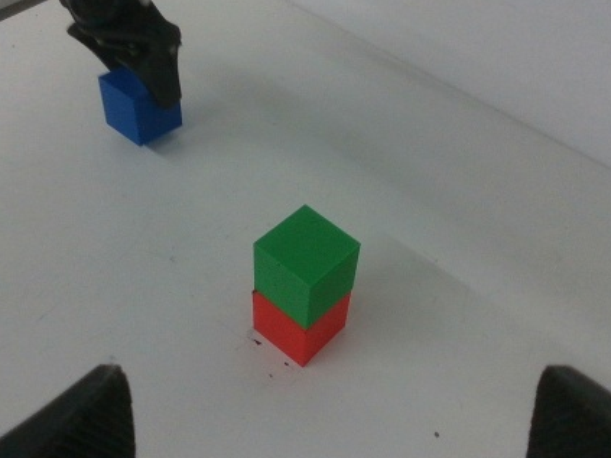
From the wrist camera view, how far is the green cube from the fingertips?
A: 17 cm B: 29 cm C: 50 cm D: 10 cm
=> B
